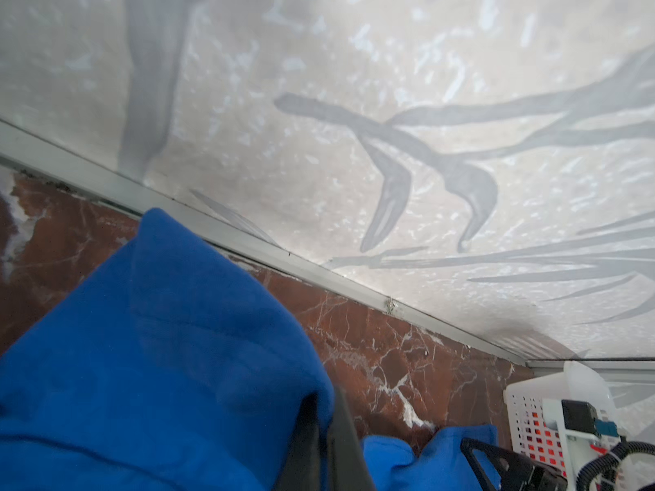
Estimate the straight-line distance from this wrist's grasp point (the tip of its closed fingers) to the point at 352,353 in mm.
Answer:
212

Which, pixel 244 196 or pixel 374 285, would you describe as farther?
pixel 374 285

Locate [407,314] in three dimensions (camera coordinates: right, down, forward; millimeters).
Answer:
(113, 91, 390)

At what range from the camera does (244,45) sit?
129mm

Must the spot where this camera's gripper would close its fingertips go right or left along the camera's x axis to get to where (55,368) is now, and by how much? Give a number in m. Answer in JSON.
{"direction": "left", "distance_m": 0.149}

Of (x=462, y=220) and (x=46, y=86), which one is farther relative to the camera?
(x=462, y=220)

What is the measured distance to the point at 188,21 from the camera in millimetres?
123

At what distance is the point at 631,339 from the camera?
1.445 feet

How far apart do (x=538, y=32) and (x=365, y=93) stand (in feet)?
0.240

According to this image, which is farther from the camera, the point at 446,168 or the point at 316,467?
the point at 446,168

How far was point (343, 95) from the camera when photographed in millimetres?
146

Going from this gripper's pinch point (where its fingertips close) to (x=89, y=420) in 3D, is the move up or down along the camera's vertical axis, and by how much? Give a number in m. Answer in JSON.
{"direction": "down", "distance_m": 0.043}

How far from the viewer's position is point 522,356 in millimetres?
595

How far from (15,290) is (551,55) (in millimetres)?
294

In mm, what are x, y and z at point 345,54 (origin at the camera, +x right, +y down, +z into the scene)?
(8, -84, 128)

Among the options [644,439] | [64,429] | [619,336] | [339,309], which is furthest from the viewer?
[644,439]

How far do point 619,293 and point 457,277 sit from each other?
17.7 centimetres

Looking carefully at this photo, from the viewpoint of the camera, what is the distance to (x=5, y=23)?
0.432 feet

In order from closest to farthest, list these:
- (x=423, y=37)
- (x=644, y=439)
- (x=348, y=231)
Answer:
(x=423, y=37) → (x=348, y=231) → (x=644, y=439)

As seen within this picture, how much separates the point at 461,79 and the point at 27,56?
0.742 ft

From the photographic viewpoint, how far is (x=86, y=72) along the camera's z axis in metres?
0.150

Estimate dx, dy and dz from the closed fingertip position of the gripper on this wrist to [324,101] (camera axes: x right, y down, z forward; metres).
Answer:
(0.000, -0.124, 0.056)

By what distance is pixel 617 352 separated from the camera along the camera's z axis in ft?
1.658

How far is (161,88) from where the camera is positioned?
0.503ft

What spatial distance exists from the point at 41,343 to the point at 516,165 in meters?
0.292

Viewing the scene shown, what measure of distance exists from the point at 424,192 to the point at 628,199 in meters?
0.132

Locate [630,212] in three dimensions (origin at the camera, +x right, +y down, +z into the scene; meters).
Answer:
(0.215, -0.022, 0.197)
